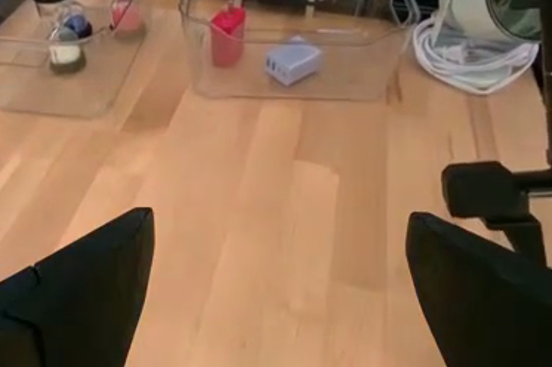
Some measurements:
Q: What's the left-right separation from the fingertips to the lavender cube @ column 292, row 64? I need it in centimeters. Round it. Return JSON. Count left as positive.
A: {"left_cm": -5}
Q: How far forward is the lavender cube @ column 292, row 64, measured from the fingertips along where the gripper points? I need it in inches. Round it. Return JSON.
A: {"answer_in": 17}
